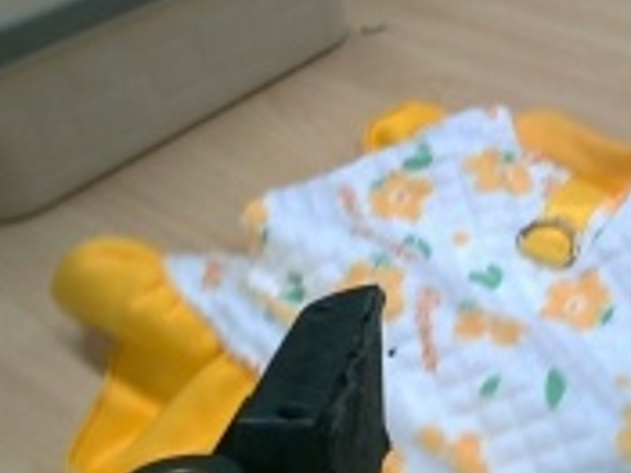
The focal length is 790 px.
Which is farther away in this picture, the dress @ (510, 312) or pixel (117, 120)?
pixel (117, 120)
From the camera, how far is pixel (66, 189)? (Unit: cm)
40.7 cm
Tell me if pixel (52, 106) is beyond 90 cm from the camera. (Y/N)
N
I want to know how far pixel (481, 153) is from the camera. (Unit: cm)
34.2 cm
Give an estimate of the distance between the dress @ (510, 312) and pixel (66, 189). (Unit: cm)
23.4 cm
